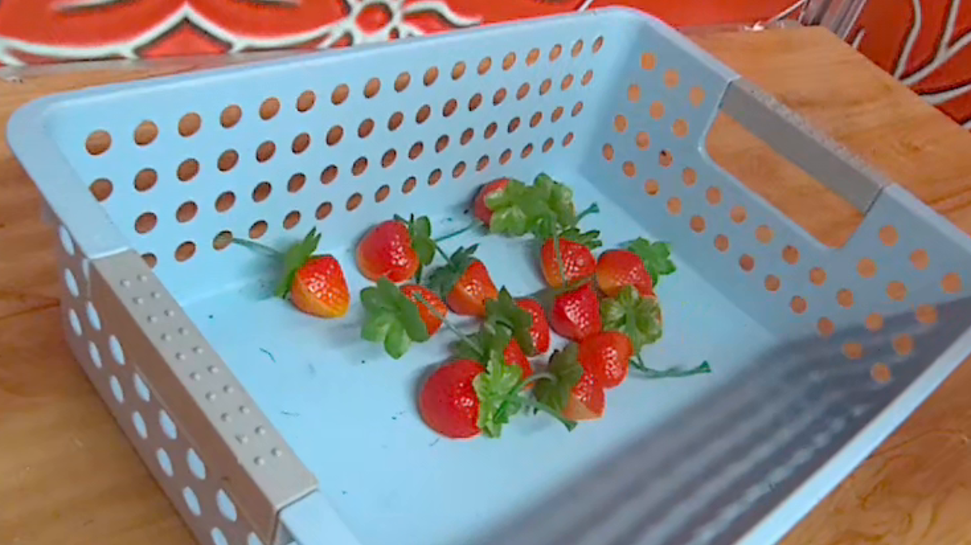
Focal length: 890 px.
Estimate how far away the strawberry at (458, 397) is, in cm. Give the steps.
Real size ≈ 3.6 cm
Endpoints: (419, 390), (517, 409)
Size in the image = √((517 - 419)² + (409 - 390)²) = 100 px
Distance = focal length · real size / size in the image = 890 · 3.6 / 100 = 32.0 cm
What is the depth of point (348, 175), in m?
0.347
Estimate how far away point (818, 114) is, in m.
0.607
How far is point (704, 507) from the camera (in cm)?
32.5
